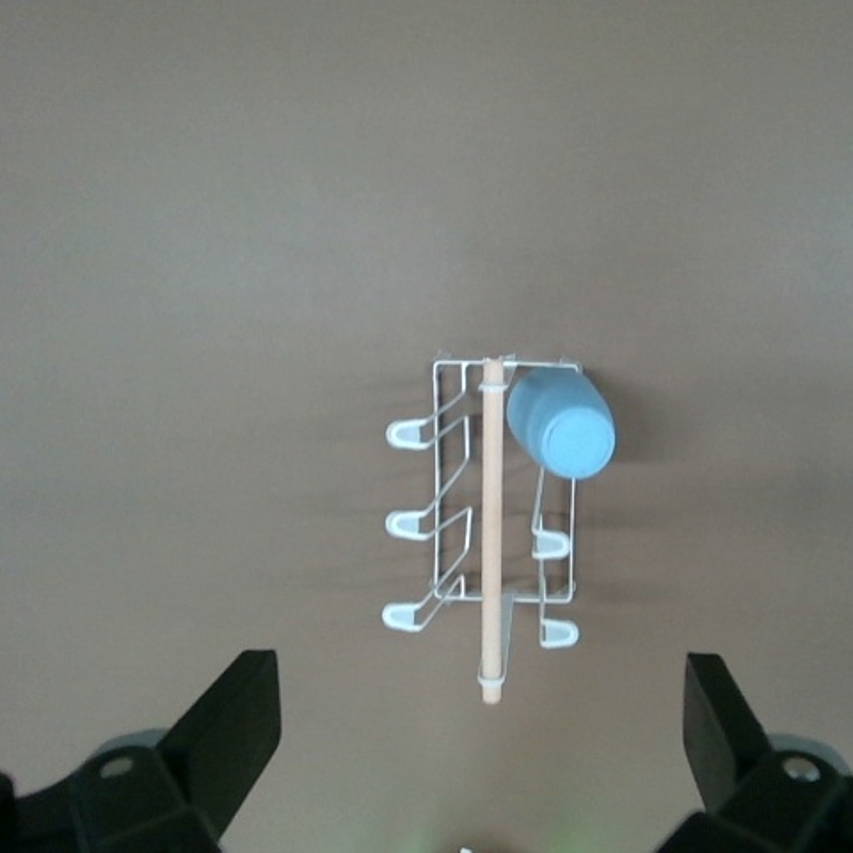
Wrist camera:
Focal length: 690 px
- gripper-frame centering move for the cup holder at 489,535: left 1.5 cm; down 3.7 cm
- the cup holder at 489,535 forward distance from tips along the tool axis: 31.6 cm
